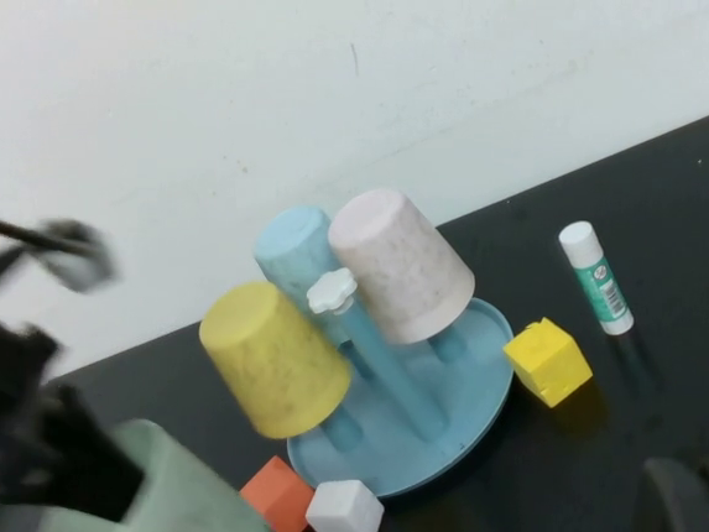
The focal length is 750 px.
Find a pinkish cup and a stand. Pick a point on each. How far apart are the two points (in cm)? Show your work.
Pinkish cup: pixel (402, 266), depth ≈ 39.7 cm
Stand: pixel (489, 391), depth ≈ 42.3 cm
Offset in the image plane ≈ 8.6 cm
Depth offset = 42.3 - 39.7 = 2.6 cm
Distance = sqrt(offset in the image plane^2 + depth offset^2) = sqrt(8.6^2 + 2.6^2) = 9.0 cm
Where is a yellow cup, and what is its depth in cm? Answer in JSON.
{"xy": [272, 356], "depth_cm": 36.3}
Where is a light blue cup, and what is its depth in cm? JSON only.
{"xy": [290, 246], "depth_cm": 42.4}
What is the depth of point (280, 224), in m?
0.448
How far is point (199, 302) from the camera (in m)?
0.681
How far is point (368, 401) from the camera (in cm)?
46.2
